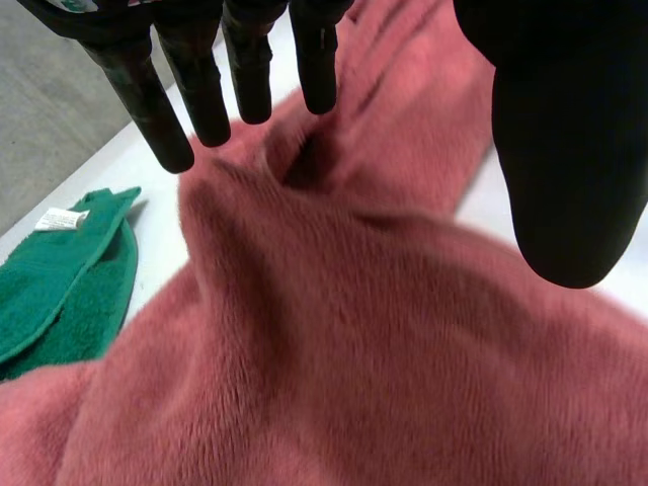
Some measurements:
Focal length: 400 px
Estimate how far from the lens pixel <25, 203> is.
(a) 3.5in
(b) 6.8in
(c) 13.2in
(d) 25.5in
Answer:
d
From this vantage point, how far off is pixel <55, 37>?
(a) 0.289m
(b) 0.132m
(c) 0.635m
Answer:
c
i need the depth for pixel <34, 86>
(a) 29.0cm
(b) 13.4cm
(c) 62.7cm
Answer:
c
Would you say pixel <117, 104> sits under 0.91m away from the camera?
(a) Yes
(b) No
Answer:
a
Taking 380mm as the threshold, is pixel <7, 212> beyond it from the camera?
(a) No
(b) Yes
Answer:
b
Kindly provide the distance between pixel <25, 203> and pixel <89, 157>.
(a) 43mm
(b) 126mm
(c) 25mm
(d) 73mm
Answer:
b
